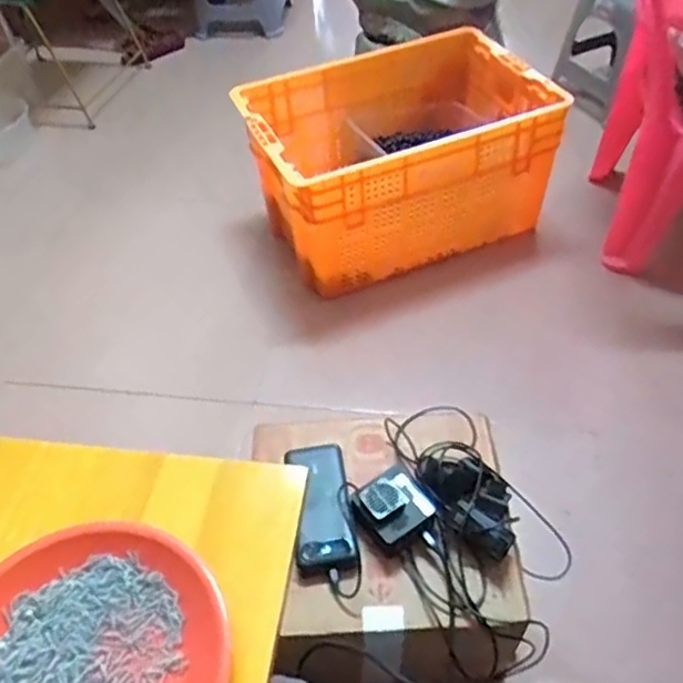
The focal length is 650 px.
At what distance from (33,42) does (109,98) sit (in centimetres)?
26.8

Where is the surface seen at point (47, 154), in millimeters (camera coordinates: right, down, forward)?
(-967, -614, 2138)

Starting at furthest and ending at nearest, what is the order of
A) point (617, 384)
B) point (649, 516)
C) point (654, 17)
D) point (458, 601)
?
1. point (617, 384)
2. point (654, 17)
3. point (649, 516)
4. point (458, 601)

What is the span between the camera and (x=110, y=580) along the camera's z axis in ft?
1.527

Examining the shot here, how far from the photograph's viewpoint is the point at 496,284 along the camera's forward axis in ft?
4.661

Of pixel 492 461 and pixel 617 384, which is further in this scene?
pixel 617 384

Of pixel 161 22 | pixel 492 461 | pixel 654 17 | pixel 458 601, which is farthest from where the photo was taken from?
pixel 161 22

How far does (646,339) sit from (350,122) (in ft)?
2.577

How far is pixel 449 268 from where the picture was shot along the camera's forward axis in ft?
4.624

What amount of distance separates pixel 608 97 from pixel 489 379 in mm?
923

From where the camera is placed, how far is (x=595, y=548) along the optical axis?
1.070m

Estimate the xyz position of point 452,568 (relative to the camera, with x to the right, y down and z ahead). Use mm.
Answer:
(124, 253, 727)

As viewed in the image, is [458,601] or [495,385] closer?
[458,601]

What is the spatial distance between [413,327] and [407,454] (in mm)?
651

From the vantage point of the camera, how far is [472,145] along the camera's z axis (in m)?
1.219

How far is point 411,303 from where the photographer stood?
56.02 inches

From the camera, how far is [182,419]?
123.4cm

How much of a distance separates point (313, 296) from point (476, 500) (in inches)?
28.60

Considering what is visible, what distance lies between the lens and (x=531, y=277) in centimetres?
137.1

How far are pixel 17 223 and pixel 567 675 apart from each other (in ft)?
6.668

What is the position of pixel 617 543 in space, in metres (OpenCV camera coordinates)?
(0.448, 0.329, 1.059)

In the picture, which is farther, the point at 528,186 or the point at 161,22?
the point at 161,22

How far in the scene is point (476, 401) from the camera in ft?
4.694
